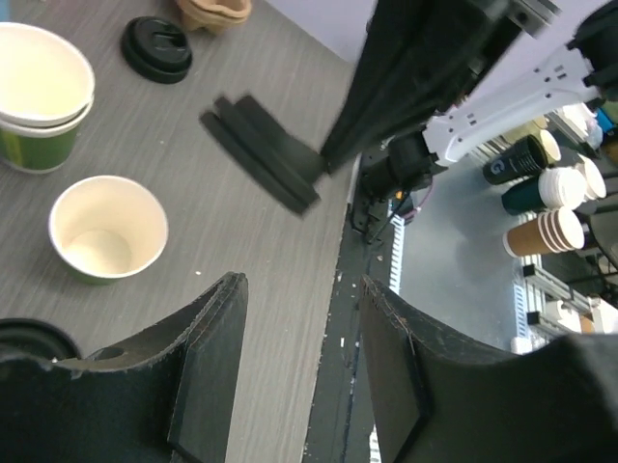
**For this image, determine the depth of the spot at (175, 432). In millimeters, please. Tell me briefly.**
Roughly 69 mm from the viewpoint.

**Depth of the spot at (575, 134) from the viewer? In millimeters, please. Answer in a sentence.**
It's about 1298 mm away.

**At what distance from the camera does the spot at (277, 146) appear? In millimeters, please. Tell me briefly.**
Approximately 207 mm.

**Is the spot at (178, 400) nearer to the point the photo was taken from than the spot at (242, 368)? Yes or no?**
yes

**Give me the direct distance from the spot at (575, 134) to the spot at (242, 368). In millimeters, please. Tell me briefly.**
Around 1407 mm, point to point.

